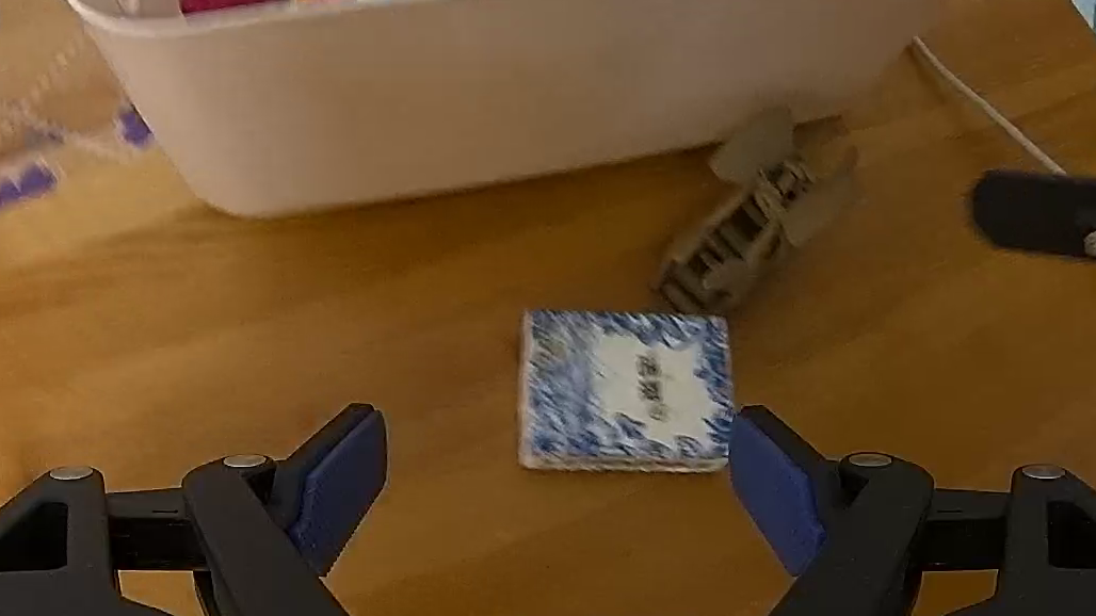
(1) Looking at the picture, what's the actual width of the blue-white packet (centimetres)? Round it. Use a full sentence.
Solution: A grasp on the blue-white packet requires a jaw opening of about 7 cm.
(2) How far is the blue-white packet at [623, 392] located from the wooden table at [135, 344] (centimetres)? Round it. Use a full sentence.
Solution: The estimated distance from the wooden table to the blue-white packet is 18 cm.
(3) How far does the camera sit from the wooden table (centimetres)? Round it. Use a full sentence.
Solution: From the viewpoint of this photo, the wooden table is 25 cm away.
